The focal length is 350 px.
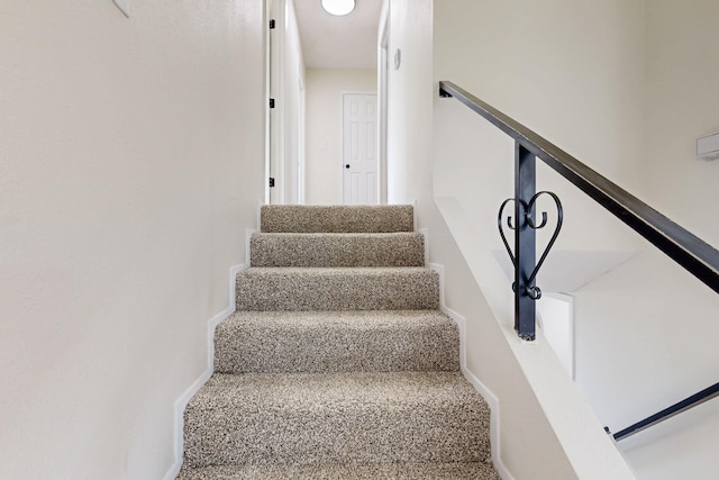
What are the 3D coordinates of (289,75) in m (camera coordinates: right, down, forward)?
(-0.73, -1.71, 3.64)

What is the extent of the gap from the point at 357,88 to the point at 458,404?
5.50 metres

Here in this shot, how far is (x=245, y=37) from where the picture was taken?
6.12ft

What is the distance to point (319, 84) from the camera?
223 inches

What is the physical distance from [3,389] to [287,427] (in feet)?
2.38

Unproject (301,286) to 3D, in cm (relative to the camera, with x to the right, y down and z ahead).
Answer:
(-26, 21, 159)

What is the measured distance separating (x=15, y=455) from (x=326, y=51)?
18.2 feet

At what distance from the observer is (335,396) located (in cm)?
113

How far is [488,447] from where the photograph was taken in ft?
3.58

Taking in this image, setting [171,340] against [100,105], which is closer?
[100,105]

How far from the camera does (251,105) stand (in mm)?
2002

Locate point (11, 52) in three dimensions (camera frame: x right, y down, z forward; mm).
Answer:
(-520, -281, 523)

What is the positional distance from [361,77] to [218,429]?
568 centimetres

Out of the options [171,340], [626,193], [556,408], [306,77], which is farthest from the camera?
[306,77]

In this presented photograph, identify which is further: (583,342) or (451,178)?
(583,342)

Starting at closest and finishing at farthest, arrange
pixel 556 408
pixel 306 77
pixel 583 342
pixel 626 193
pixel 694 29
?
1. pixel 626 193
2. pixel 556 408
3. pixel 694 29
4. pixel 583 342
5. pixel 306 77

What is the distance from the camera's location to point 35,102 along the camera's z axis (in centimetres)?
56

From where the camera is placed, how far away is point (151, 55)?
0.90 meters

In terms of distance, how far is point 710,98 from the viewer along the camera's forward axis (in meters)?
1.50

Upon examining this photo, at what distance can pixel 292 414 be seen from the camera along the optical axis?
108 cm

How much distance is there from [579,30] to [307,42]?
4024 mm

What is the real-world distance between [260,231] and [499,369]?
5.13 ft
